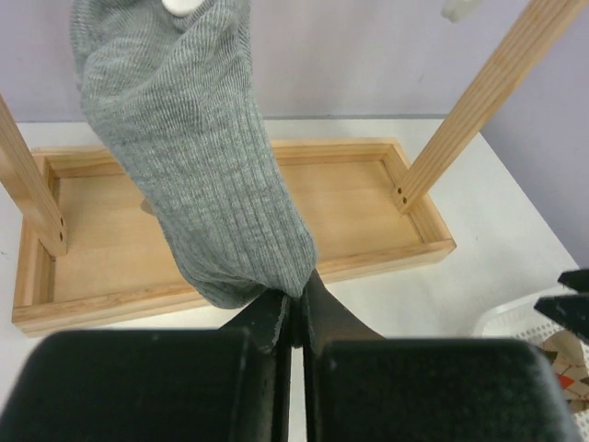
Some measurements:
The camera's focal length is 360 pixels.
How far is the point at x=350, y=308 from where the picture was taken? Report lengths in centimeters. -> 50.8cm
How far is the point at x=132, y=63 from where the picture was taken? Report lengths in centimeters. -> 10.4cm
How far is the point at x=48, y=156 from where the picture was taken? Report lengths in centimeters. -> 46.7cm
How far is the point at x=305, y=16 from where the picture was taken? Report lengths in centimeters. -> 56.4cm
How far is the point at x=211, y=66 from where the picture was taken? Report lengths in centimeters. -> 9.6cm
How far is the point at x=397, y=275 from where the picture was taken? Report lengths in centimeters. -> 55.9cm
